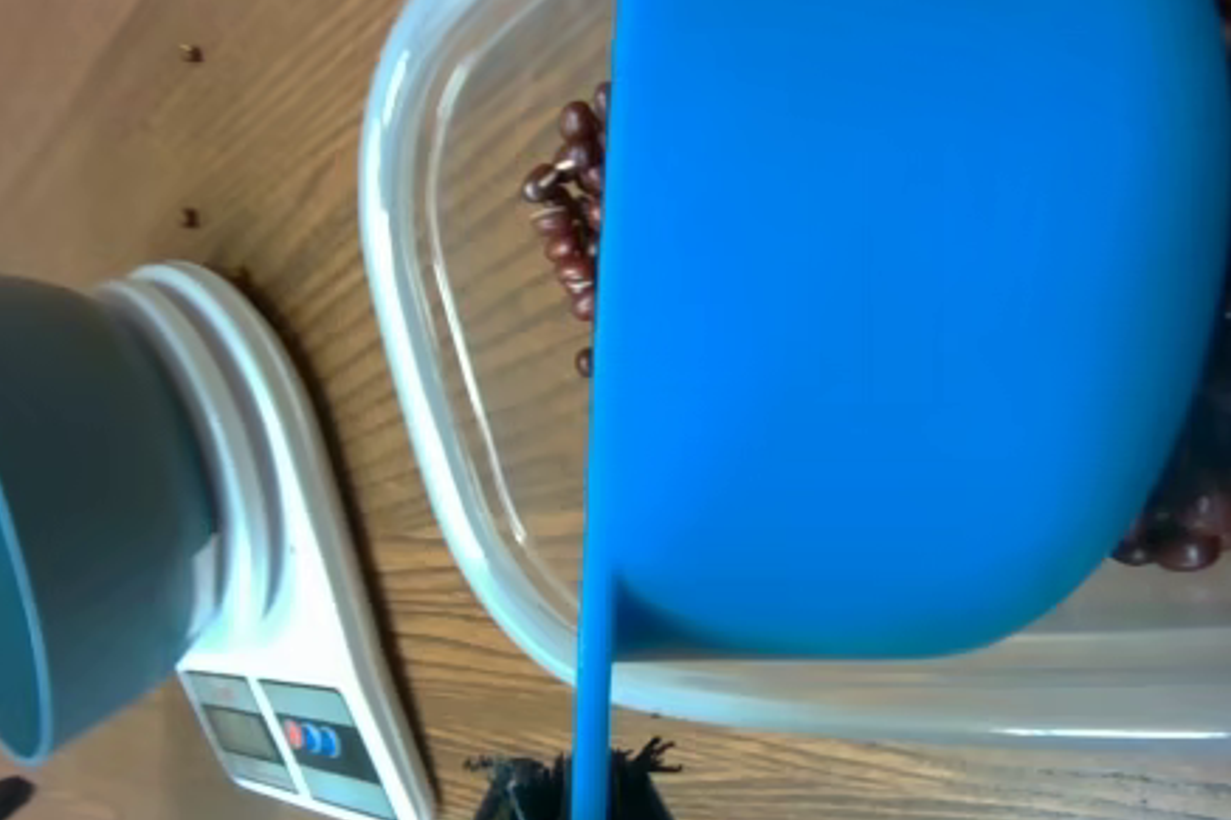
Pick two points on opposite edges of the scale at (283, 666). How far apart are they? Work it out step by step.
Real size ≈ 21.6 cm
Edges: (160, 265), (331, 817)
Size in pixels = √((331 − 160)² + (817 − 265)²) = 578 px
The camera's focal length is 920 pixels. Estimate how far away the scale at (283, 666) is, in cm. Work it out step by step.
Distance from the camera = focal length × real size / size in pixels = 920 × 21.6 / 578 = 34.4 cm
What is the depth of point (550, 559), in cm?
25.5
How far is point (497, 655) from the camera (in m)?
0.282
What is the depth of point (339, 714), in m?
0.319
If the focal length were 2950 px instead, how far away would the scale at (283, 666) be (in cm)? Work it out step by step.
Distance from the camera = focal length × real size / size in pixels = 2950 × 21.6 / 578 = 110.2 cm
